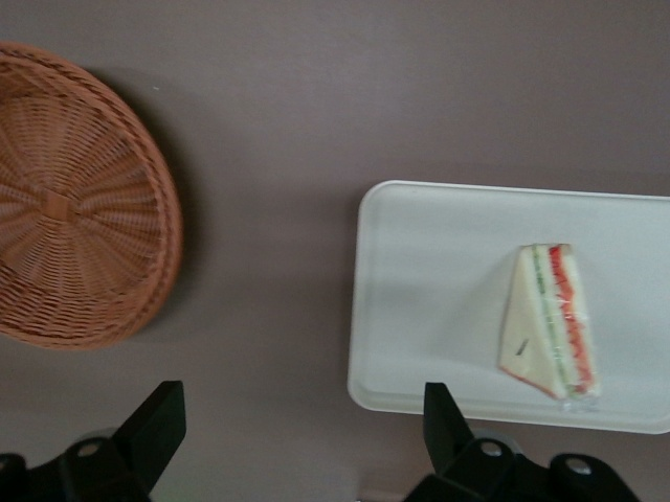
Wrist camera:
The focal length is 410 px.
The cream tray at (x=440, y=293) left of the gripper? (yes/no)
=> no
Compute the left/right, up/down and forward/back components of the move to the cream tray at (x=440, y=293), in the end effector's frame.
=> 12.2 cm right; 3.1 cm down; 26.6 cm forward
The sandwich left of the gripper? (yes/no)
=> no
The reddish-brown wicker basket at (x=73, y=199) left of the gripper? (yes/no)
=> yes
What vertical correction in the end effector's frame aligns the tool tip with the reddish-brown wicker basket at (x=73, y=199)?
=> 6.8 cm up
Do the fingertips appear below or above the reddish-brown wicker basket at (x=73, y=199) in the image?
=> below
